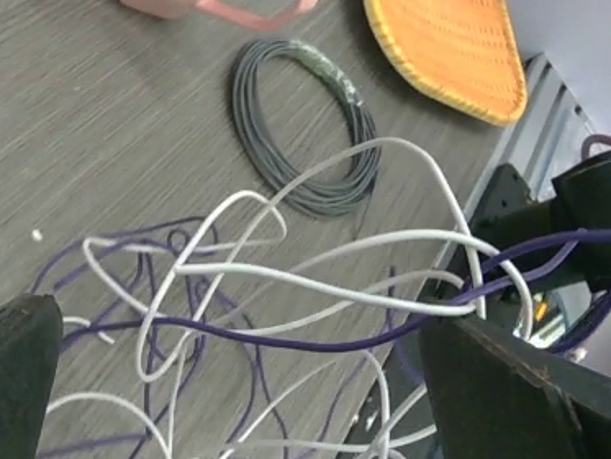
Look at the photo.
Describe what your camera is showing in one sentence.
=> Tangled white and purple cords lie across a grey wood-grain surface between dark gripper jaws, with a coil of grey cable, a yellow-orange woven tray and part of a pink object behind them.
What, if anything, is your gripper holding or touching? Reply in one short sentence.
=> A purple cord runs between the gripper's jaws and seems to touch them, but it's unclear whether it is gripped.
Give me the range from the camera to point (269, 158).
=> 37.7 cm
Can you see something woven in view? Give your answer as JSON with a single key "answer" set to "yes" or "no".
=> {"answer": "yes"}
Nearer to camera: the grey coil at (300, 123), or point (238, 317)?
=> point (238, 317)
